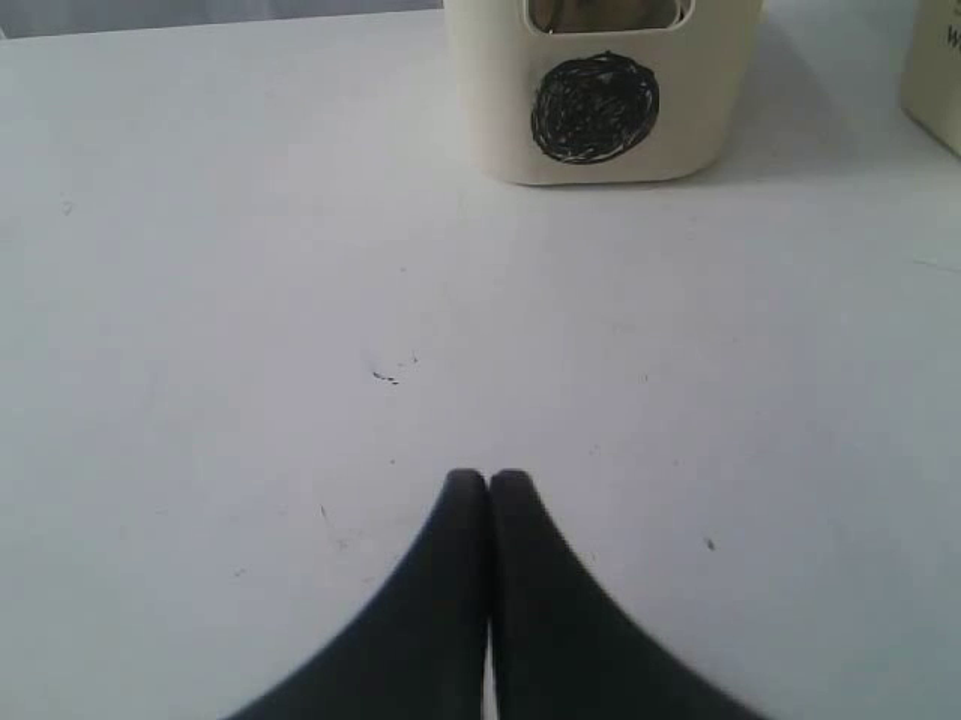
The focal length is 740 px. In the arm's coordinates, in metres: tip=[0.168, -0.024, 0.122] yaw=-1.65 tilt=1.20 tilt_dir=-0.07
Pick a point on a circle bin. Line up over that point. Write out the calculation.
Circle bin: pixel (601, 150)
Where the gripper would land: below the picture
Offset right in the picture ≈ 0.061 m
Offset up in the picture ≈ 0.277 m
Picture right, in the arm's axes = (cos(yaw), sin(yaw)) = (cos(-1.65), sin(-1.65)) = (-0.079, -0.997)
Picture up, in the arm's axes = (-sin(yaw), cos(yaw)) = (0.997, -0.079)
Move = offset right · picture right + offset up · picture up = 0.061 · (-0.079, -0.997) + 0.277 · (0.997, -0.079) = (0.271, -0.083) m
Goal = tip + move = (0.168, -0.024) + (0.271, -0.083) = (0.439, -0.107) m
Distance to move = √(0.271² + (-0.083)²) = 0.283 m
Lined up to begin with (within 0.02 m)? 0.283 ≥ 0.02, so no
